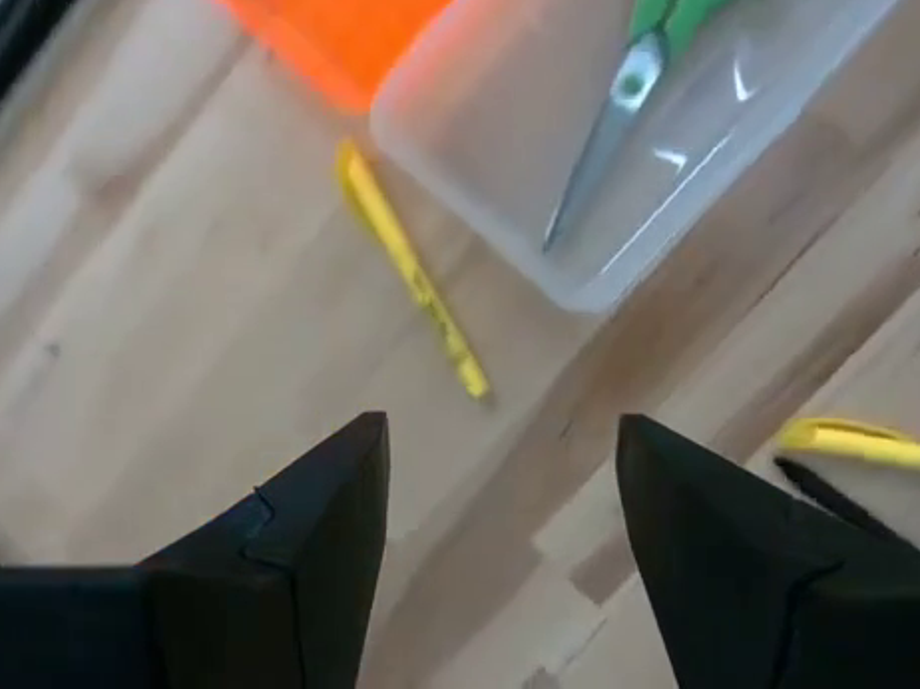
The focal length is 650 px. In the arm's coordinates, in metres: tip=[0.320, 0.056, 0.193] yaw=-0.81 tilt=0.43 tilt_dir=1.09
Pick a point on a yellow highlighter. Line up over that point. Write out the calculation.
Yellow highlighter: pixel (367, 202)
Going straight down, the gripper lands at: (539, 399)
Error right in the image ≈ -0.080 m
Error up in the image ≈ 0.094 m
Image right, in the arm's axes = (cos(yaw), sin(yaw)) = (cos(-0.81), sin(-0.81)) = (0.689, -0.724)
Image up, in the arm's axes = (-sin(yaw), cos(yaw)) = (0.724, 0.689)
Move = error right * image right + error up * image up = -0.080 * (0.689, -0.724) + 0.094 * (0.724, 0.689) = (0.013, 0.123) m
New position = tip + move = (0.320, 0.056) + (0.013, 0.123) = (0.333, 0.179) m
Length of the move = sqrt(0.013^2 + 0.123^2) = 0.124 m
Already lined up (within 0.02 m)? 0.124 >= 0.02, so no
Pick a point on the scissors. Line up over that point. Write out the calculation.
Scissors: pixel (678, 4)
Going straight down, the gripper lands at: (539, 399)
Error right in the image ≈ 0.062 m
Error up in the image ≈ 0.171 m
Image right, in the arm's axes = (cos(yaw), sin(yaw)) = (cos(-0.81), sin(-0.81)) = (0.689, -0.724)
Image up, in the arm's axes = (-sin(yaw), cos(yaw)) = (0.724, 0.689)
Move = error right * image right + error up * image up = 0.062 * (0.689, -0.724) + 0.171 * (0.724, 0.689) = (0.167, 0.073) m
New position = tip + move = (0.320, 0.056) + (0.167, 0.073) = (0.487, 0.129) m
Length of the move = sqrt(0.167^2 + 0.073^2) = 0.182 m
Already lined up (within 0.02 m)? 0.182 >= 0.02, so no
